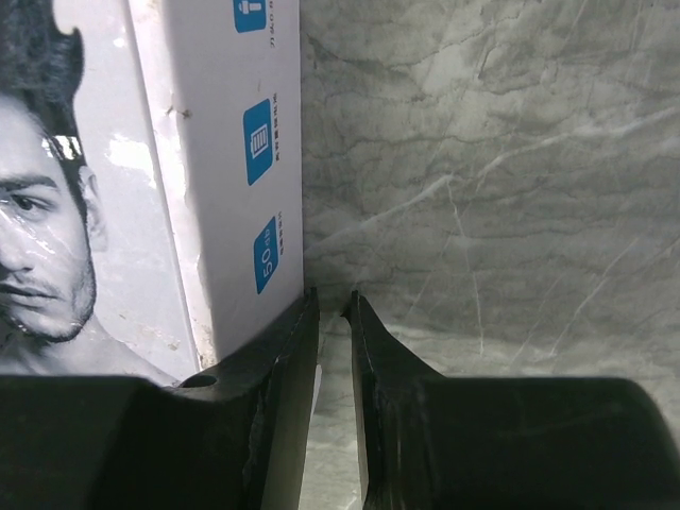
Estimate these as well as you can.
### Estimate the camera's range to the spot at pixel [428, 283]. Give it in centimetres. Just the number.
14.0

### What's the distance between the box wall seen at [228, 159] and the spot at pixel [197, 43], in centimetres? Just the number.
2.2

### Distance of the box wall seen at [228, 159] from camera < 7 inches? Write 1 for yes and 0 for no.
1

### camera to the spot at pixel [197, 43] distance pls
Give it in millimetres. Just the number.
65

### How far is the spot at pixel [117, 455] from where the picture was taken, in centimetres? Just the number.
3.1

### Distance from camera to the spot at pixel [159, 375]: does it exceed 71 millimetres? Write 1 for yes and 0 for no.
1

